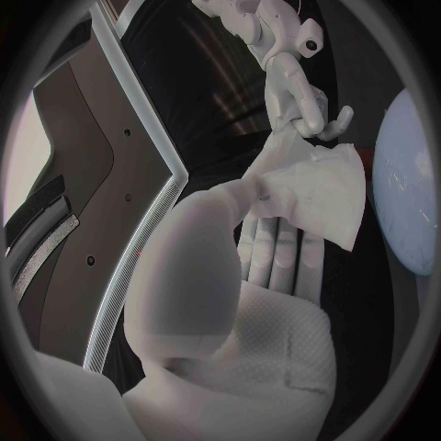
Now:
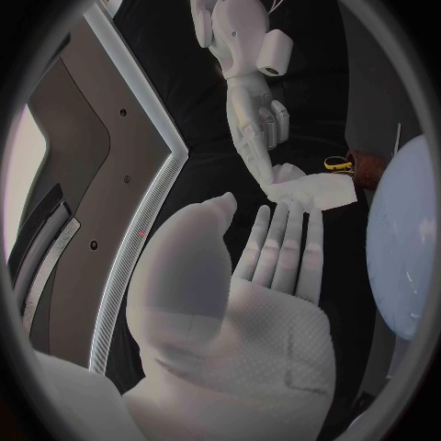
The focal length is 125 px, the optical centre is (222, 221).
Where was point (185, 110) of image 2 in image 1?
[186, 135]
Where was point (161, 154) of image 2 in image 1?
[162, 177]
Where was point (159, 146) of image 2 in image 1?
[160, 169]
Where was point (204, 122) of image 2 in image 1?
[204, 146]
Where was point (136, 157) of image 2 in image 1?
[138, 177]
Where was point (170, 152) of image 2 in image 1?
[171, 174]
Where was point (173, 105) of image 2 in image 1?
[175, 129]
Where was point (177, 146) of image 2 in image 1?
[178, 170]
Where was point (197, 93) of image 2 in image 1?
[198, 118]
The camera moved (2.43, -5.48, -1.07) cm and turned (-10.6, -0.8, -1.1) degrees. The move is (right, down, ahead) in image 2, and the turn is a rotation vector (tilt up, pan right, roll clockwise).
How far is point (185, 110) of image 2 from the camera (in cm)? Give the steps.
Match in image 1: (186, 135)
Lens distortion: too large to triangulate
Depth: about 106.7 cm
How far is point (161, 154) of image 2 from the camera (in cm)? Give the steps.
Match in image 1: (162, 177)
Lens distortion: too large to triangulate
Depth: about 120.3 cm
